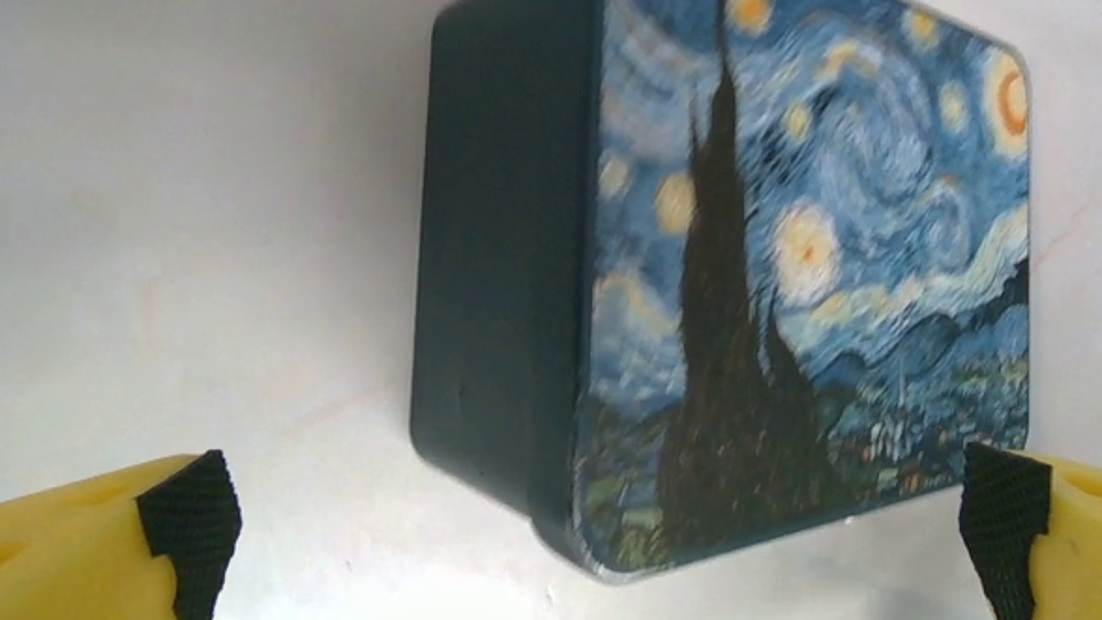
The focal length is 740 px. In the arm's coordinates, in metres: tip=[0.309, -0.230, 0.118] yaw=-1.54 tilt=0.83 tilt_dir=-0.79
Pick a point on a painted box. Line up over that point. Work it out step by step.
Painted box: pixel (724, 291)
Going straight down, the gripper lands at: (328, 394)
Error right in the image: about 0.053 m
Error up in the image: about 0.023 m
Image right, in the arm's axes = (cos(yaw), sin(yaw)) = (cos(-1.54), sin(-1.54)) = (0.031, -1.000)
Image up, in the arm's axes = (-sin(yaw), cos(yaw)) = (1.000, 0.031)
Move = error right * image right + error up * image up = 0.053 * (0.031, -1.000) + 0.023 * (1.000, 0.031) = (0.025, -0.052) m
Target = tip + move = (0.309, -0.230) + (0.025, -0.052) = (0.334, -0.282) m
Length of the move = sqrt(0.025^2 + (-0.052)^2) = 0.058 m
Already lined up (within 0.02 m)? 0.058 >= 0.02, so no
